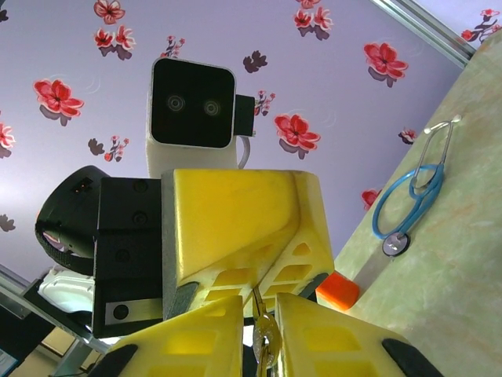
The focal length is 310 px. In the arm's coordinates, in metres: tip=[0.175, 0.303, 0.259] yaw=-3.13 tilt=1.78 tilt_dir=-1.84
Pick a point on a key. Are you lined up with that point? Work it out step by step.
Key: pixel (255, 301)
Going straight down, the gripper lands at: (258, 308)
Offset right in the image ≈ 0.000 m
Offset up in the image ≈ 0.003 m
Image right, in the arm's axes = (cos(yaw), sin(yaw)) = (cos(-3.13), sin(-3.13)) = (-1.000, -0.012)
Image up, in the arm's axes = (-sin(yaw), cos(yaw)) = (0.012, -1.000)
Move = offset right × image right + offset up × image up = 0.000 × (-1.000, -0.012) + 0.003 × (0.012, -1.000) = (0.000, -0.003) m
Target = tip + move = (0.175, 0.303) + (0.000, -0.003) = (0.175, 0.300) m
Distance to move = √(0.000² + (-0.003)²) = 0.003 m
Lined up (within 0.02 m)? 0.003 < 0.02, so yes
